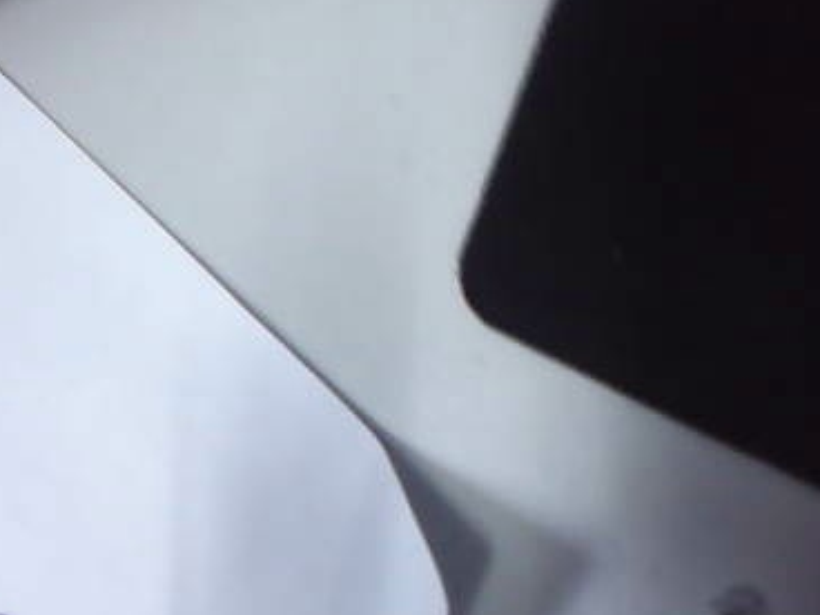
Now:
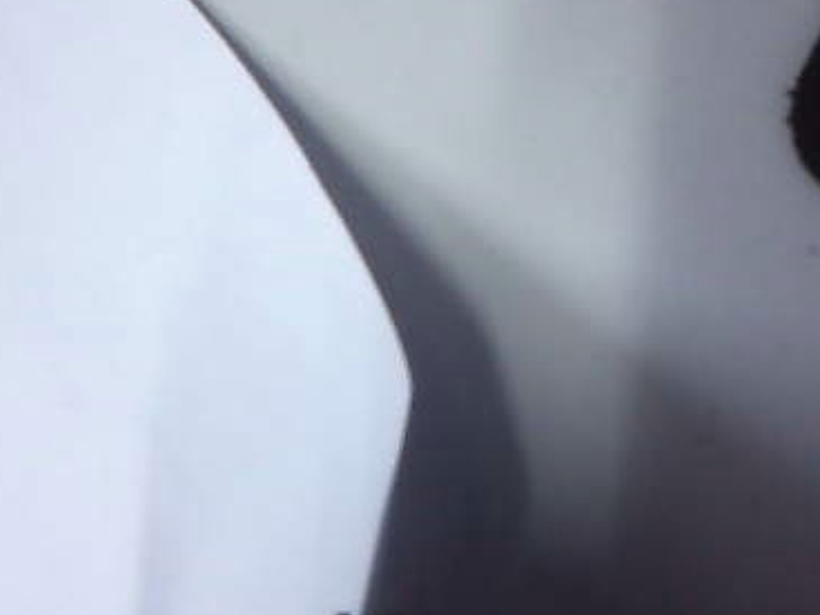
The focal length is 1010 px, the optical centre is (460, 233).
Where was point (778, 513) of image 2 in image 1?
[481, 533]
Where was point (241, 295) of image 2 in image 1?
[123, 415]
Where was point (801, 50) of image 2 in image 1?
[473, 217]
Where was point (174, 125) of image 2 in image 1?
[69, 286]
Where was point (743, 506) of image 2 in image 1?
[460, 531]
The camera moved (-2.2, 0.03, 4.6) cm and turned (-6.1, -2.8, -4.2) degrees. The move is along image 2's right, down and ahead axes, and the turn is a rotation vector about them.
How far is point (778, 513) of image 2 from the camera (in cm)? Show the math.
Match in image 1: (481, 533)
Lens distortion: small
Corrected for the turn = (481, 533) rotated by (6.1, 2.8, 4.2) degrees = (512, 422)
Shift in x = 512 - 778 = -266 px
Pixels from centre = 512 - 460 = 52 px
Depth = (focal length * move right - pixels from centre * move ahead) / shift = (1010 * (-2.2) - 52 * 4.6) / (-266) = (-2222 - 239.2) / (-266) = -2461.2 / (-266) = 9.3 cm
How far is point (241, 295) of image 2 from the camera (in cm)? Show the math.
Match in image 1: (123, 415)
Lens distortion: small
Corrected for the turn = (123, 415) rotated by (6.1, 2.8, 4.2) degrees = (173, 281)
Shift in x = 173 - 241 = -68 px
Pixels from centre = 173 - 460 = -287 px
Depth = (focal length * move right - pixels from centre * move ahead) / shift = (1010 * (-2.2) - (-287) * 4.6) / (-68) = (-2222 - (-1320.2)) / (-68) = -901.8 / (-68) = 13.3 cm
